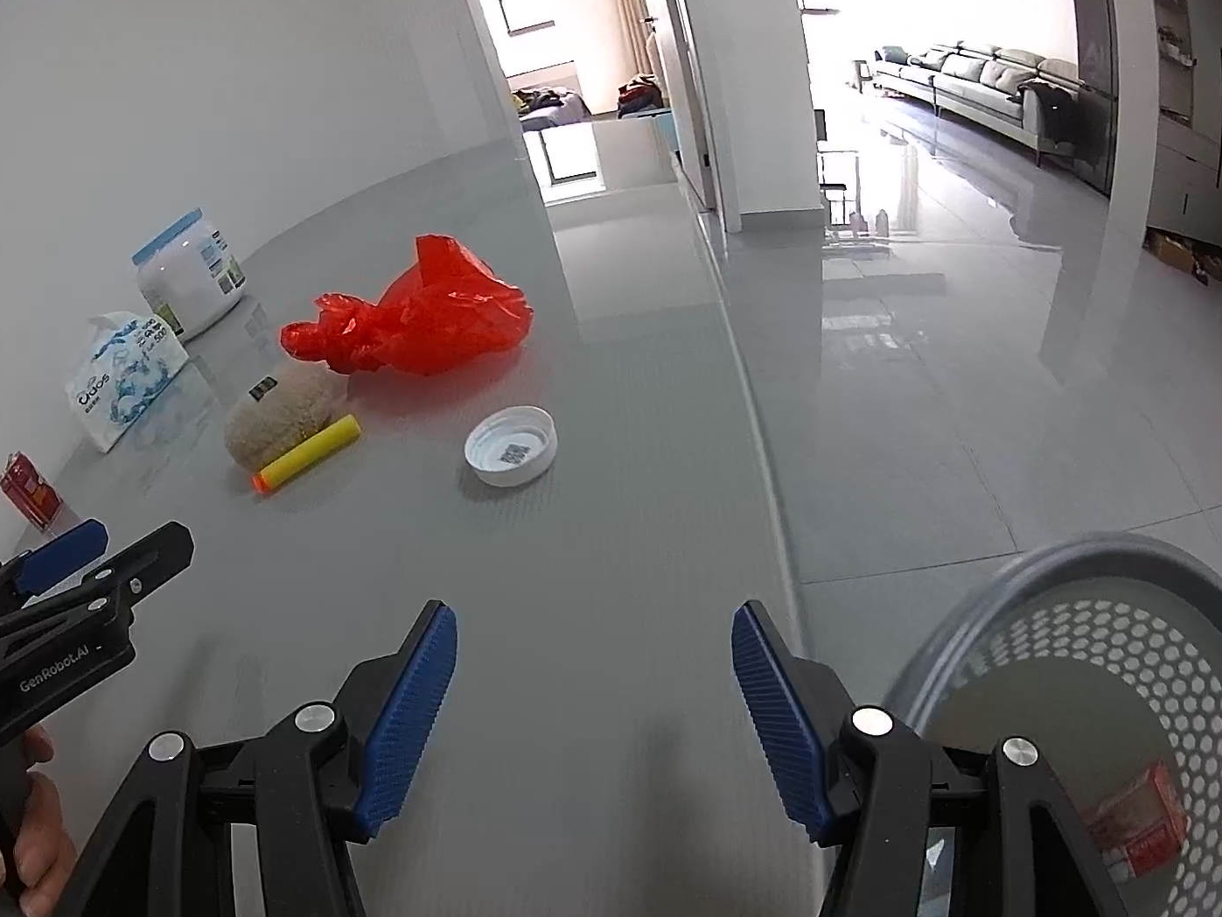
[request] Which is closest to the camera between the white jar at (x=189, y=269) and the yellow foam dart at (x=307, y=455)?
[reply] yellow foam dart
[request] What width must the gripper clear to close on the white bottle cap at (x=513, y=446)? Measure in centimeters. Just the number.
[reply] 4.1
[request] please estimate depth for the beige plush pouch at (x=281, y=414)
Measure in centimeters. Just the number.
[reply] 26.4
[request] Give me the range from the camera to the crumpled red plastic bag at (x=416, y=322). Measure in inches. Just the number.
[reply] 10.1
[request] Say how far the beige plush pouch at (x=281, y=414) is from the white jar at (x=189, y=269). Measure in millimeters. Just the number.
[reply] 504
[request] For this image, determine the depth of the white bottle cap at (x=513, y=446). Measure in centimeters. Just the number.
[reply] 23.5
